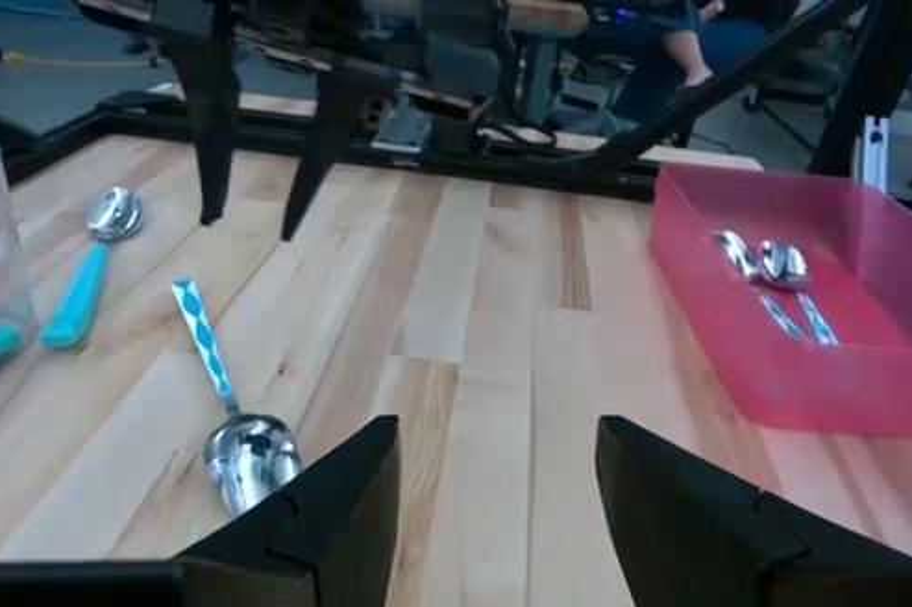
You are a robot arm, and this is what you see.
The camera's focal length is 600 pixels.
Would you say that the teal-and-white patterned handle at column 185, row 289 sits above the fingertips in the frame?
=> yes
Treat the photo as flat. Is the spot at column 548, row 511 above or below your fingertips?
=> below
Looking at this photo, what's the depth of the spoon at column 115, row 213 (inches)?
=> ~17.8 in
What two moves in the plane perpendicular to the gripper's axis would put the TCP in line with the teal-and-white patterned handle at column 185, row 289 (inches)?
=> left by 7.0 in, down by 1.8 in
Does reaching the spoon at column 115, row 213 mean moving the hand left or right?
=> left
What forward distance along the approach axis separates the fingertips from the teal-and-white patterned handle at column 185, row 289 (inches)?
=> ~10.9 in
